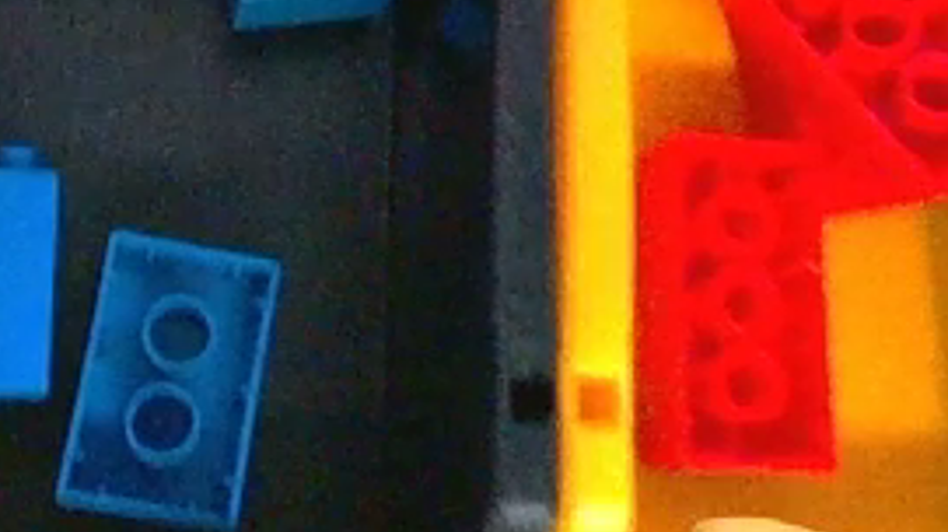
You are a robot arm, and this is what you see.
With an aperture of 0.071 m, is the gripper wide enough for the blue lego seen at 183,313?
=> Yes
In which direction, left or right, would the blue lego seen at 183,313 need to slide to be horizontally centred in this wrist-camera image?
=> right
